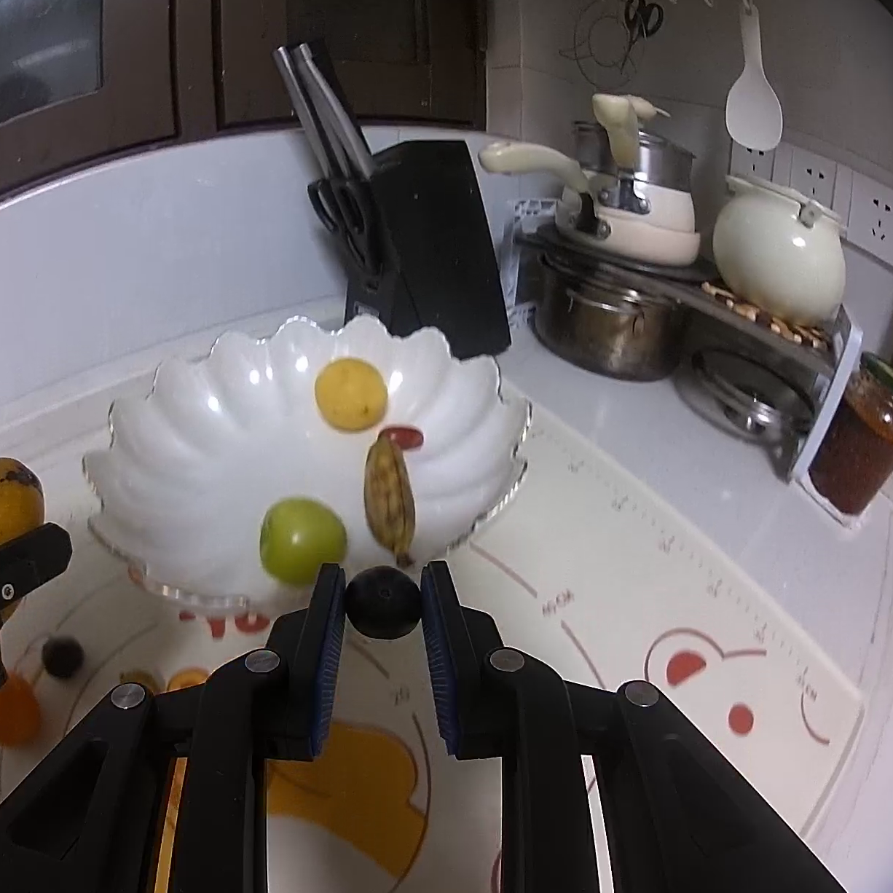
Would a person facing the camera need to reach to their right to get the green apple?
yes
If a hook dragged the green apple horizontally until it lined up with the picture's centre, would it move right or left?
right
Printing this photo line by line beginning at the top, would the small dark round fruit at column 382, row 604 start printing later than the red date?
yes
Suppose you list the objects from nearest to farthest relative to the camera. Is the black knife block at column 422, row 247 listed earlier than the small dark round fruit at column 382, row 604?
no
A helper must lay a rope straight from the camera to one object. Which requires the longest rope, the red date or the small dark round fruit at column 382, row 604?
the red date
